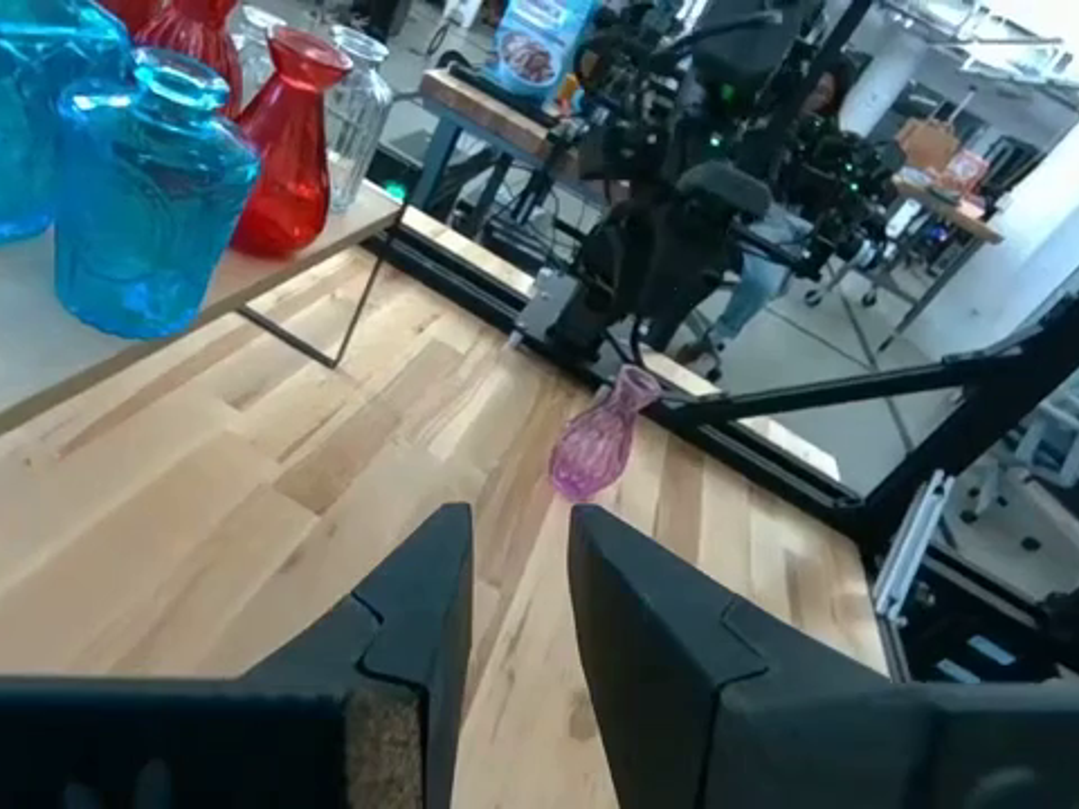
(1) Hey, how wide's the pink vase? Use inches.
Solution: 1.9 inches
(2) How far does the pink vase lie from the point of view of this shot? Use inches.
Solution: 22.5 inches
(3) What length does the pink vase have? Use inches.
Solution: 4.8 inches
